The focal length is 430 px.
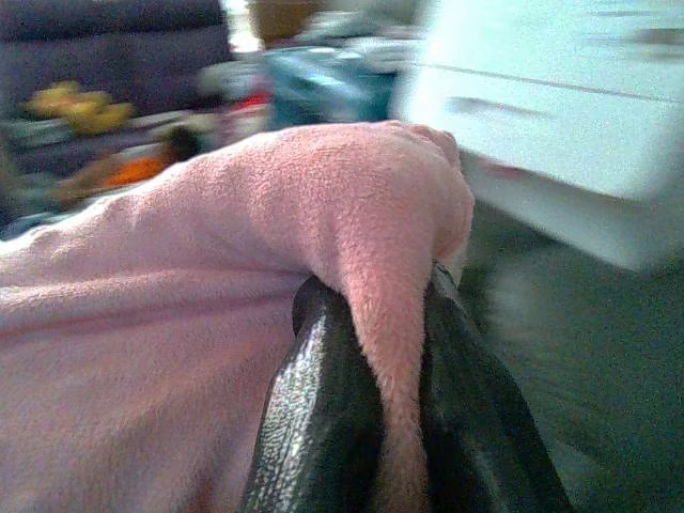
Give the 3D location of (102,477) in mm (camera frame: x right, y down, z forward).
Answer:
(-46, 43, 83)

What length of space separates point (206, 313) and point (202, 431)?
27mm

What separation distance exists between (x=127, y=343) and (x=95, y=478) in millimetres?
30

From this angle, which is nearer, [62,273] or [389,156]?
[389,156]

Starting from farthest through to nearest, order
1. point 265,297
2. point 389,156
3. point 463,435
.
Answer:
1. point 265,297
2. point 389,156
3. point 463,435

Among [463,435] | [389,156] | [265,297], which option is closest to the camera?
[463,435]

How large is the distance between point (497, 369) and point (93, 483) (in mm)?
77

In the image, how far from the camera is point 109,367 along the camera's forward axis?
0.328ft

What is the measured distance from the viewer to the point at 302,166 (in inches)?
3.16

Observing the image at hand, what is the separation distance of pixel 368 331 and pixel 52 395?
80mm

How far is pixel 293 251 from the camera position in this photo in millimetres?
82

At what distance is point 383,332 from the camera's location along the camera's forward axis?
0.198 feet

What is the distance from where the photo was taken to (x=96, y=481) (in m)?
0.08

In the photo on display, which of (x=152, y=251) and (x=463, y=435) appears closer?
(x=463, y=435)

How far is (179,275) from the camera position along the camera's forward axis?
0.344 ft

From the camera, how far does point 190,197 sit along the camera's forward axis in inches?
4.00

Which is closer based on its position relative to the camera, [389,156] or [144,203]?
[389,156]

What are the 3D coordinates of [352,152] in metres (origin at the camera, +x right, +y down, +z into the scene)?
(0.002, -0.018, 0.076)

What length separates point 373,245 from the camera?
0.07 metres

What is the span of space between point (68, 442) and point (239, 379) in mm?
35

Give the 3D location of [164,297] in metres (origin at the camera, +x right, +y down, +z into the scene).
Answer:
(-0.043, 0.010, 0.104)

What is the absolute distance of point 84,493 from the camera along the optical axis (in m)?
0.08

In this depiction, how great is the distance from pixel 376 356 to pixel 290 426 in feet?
0.05
